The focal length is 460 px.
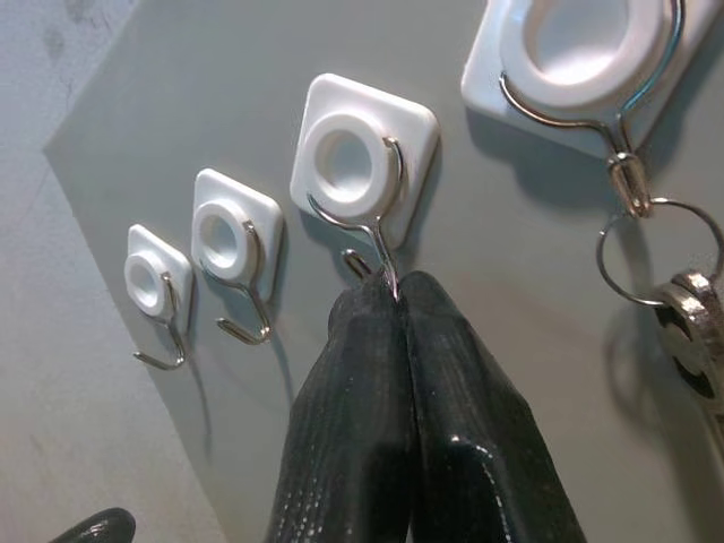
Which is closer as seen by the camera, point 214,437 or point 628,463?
point 628,463

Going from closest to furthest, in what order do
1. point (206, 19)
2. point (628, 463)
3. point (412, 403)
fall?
point (412, 403)
point (628, 463)
point (206, 19)

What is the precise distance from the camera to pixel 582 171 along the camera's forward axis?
0.325 ft

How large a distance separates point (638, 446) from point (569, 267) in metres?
0.047

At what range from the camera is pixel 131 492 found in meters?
0.289

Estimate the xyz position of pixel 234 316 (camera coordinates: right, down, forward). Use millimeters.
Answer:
(-50, 20, 185)

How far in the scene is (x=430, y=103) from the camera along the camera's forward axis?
11.6cm

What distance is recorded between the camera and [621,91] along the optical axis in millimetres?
86

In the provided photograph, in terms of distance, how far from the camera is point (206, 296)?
19.3 cm

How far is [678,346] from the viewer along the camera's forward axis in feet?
0.291

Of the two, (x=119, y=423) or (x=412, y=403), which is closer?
(x=412, y=403)

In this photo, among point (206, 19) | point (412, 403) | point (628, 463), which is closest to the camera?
point (412, 403)

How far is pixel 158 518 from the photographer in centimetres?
27.4

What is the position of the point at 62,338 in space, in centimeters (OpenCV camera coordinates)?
(-18.4, 4.5, 28.5)

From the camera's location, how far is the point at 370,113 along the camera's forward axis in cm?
12.3

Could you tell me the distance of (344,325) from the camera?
3.00 inches

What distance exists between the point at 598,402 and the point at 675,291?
0.135 feet

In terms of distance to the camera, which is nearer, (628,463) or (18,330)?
(628,463)

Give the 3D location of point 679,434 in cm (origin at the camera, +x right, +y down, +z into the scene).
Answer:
(7.3, 3.9, 10.5)

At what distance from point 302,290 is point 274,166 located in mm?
43

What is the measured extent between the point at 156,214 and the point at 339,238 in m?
0.100

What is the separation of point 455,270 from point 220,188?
0.091 meters

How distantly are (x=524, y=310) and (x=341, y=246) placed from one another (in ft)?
0.192
